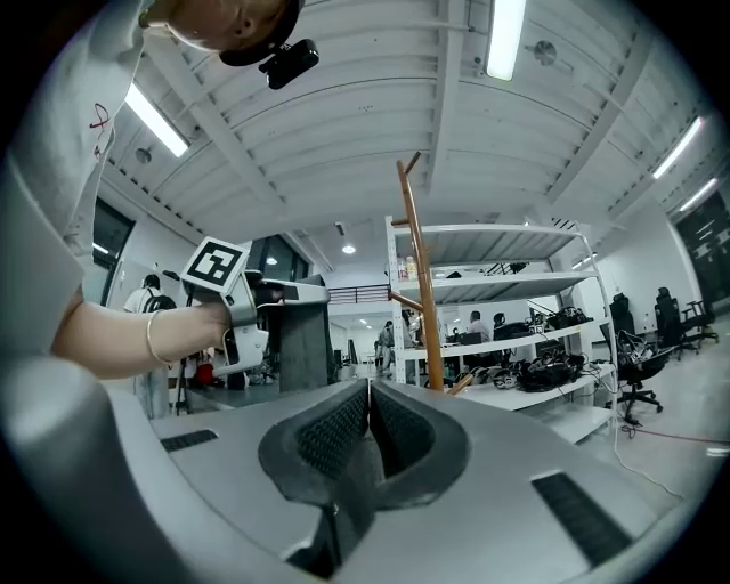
Query: Is point (428, 295) located more distant from the camera compared to point (342, 171)? Return a boolean.
Result: False
Query: The coat rack at (427, 299): less than 0.91 m from camera? Return a boolean.
Result: True
Query: How far away from the viewer does point (277, 165) sit?
Result: Point (277, 165) sits about 1.59 m away.
